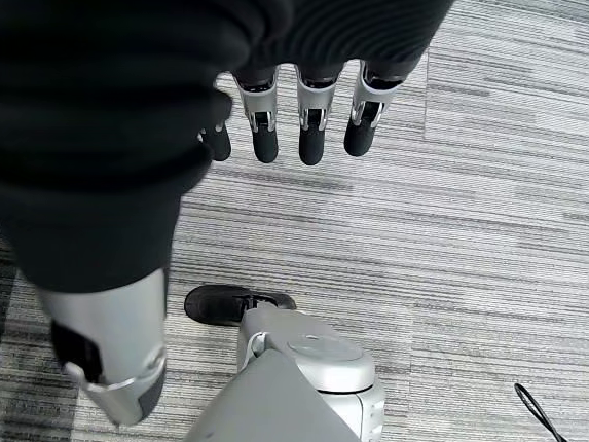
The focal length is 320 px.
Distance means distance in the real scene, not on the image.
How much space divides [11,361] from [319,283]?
517 millimetres

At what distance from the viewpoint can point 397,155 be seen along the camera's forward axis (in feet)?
2.099

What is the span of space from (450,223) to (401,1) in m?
0.621

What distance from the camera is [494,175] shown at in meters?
0.654

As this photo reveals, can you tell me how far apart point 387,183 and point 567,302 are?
40.6cm

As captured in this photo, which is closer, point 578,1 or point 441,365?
point 441,365

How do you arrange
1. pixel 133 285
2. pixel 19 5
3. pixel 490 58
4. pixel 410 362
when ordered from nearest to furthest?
pixel 19 5, pixel 133 285, pixel 410 362, pixel 490 58

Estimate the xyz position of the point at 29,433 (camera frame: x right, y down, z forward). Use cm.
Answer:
(-41.8, 33.5, 48.3)

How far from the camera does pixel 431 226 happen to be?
0.621 metres

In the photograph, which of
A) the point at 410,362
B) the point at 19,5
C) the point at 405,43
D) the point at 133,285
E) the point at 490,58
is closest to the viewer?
the point at 19,5

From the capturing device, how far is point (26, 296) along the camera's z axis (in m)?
0.518

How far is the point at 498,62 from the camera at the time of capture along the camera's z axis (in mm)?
696

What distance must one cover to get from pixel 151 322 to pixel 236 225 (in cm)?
51.7

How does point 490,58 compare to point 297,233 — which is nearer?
point 297,233

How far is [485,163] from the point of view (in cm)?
65.6

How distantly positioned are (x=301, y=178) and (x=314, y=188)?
0.030m

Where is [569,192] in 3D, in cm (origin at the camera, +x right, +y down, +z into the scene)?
(54.3, -5.5, 66.6)

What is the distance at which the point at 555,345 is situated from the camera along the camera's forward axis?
608mm

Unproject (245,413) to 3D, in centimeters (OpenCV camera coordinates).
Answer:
(-2.9, 11.4, 18.8)

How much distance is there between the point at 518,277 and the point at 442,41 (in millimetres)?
490

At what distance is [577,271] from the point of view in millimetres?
640

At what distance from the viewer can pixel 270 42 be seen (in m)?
0.076

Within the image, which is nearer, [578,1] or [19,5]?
[19,5]
